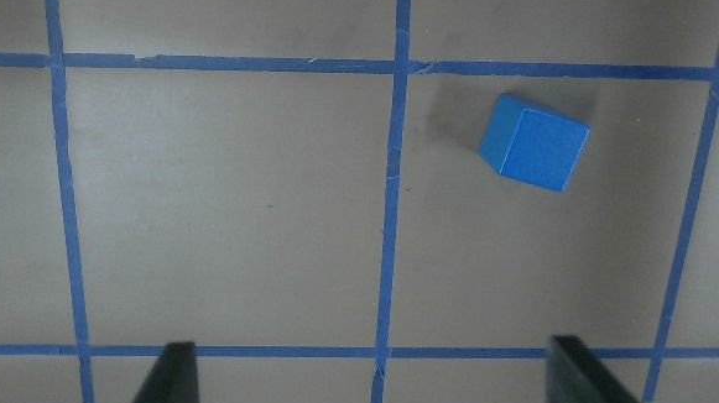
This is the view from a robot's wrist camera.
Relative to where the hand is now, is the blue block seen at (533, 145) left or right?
The blue block seen at (533, 145)? right.
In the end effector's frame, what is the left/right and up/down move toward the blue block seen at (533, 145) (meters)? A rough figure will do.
It's 0.13 m to the right and 0.03 m up in the gripper's frame.
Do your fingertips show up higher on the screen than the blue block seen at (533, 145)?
No.
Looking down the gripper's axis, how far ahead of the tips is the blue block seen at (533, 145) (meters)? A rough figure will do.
About 0.23 m, forward only.
